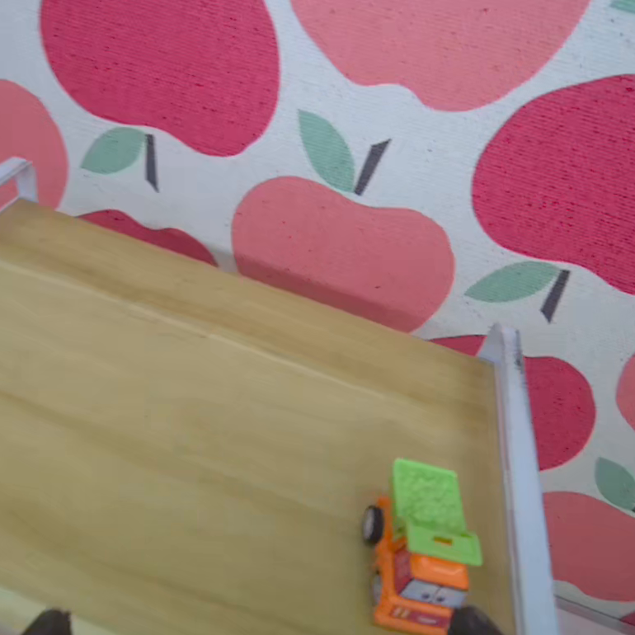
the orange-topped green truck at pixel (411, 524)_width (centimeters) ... 4.3
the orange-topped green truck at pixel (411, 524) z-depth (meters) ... 0.185
